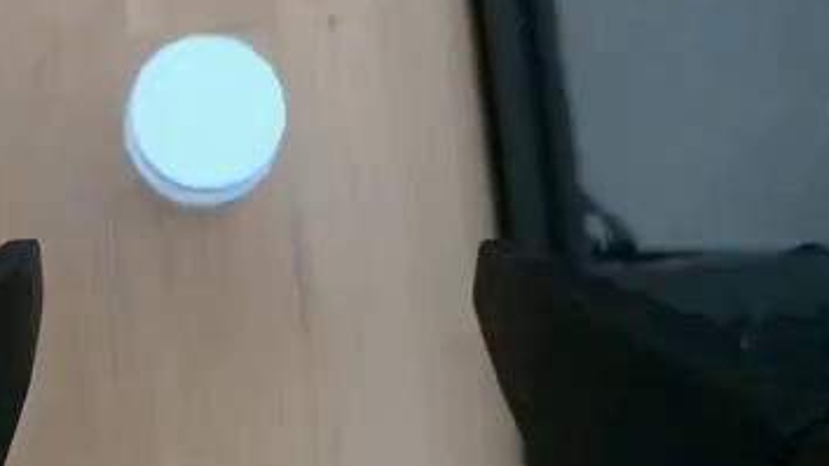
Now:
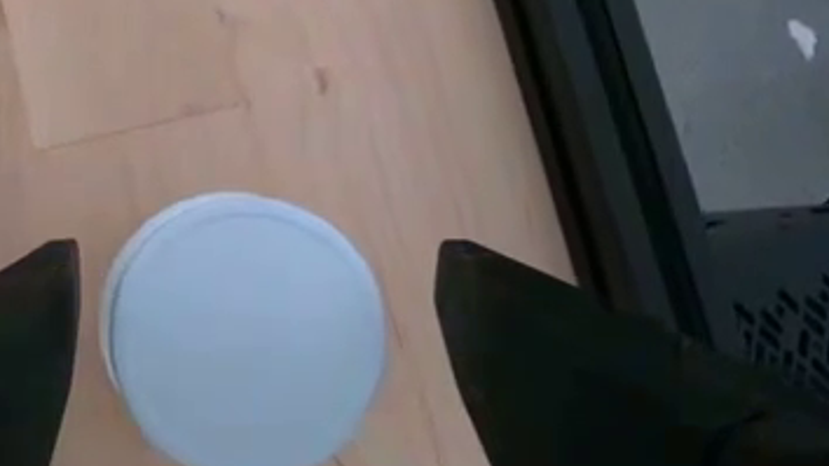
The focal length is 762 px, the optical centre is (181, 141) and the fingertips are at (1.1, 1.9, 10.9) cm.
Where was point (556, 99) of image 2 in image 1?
[496, 75]
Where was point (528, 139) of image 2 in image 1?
[472, 101]
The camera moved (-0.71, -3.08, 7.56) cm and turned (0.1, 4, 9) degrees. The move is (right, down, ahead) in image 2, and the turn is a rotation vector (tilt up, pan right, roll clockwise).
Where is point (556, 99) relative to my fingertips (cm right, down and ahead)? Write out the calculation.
Same point in image 1: (496, 75)
Lens distortion: small
With the camera's turn undone = (496, 75) rotated by (-0.1, -4, -9) degrees = (422, 35)
Parallax in x = 422 - 556 = -134 px
Pixels from centre = 422 - 181 = 241 px
Depth = (focal length * move right - pixels from centre * move ahead) / parallax = (762 * (-0.71) - 241 * 7.56) / (-134) = (-541.02 - 1821.96) / (-134) = -2362.98 / (-134) = 17.6 cm
Right of the camera = (x - centre x) * depth / focal length = (556 - 181) * 17.6 / 762 = 8.7 cm
Down from the camera = (y - centre y) * depth / focal length = (99 - 141) * 17.6 / 762 = -1.0 cm
Offset = (right, down, depth) - fingertips = (8.7, -1.0, 17.6) - (1.1, 1.9, 10.9) = (7.6, -2.9, 6.7) cm
Is that point where the fingertips would close? no
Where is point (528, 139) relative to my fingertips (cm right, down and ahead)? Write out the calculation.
Same point in image 1: (472, 101)
Lens distortion: small
With the camera's turn undone = (472, 101) rotated by (-0.1, -4, -9) degrees = (403, 63)
Parallax in x = 403 - 528 = -125 px
Pixels from centre = 403 - 181 = 222 px
Depth = (focal length * move right - pixels from centre * move ahead) / parallax = (762 * (-0.71) - 222 * 7.56) / (-125) = (-541.02 - 1678.32) / (-125) = -2219.34 / (-125) = 17.8 cm
Right of the camera = (x - centre x) * depth / focal length = (528 - 181) * 17.8 / 762 = 8.1 cm
Down from the camera = (y - centre y) * depth / focal length = (139 - 141) * 17.8 / 762 = 0.0 cm
Offset = (right, down, depth) - fingertips = (8.1, 0.0, 17.8) - (1.1, 1.9, 10.9) = (7.0, -1.9, 6.9) cm
Is that point where the fingertips would close? no
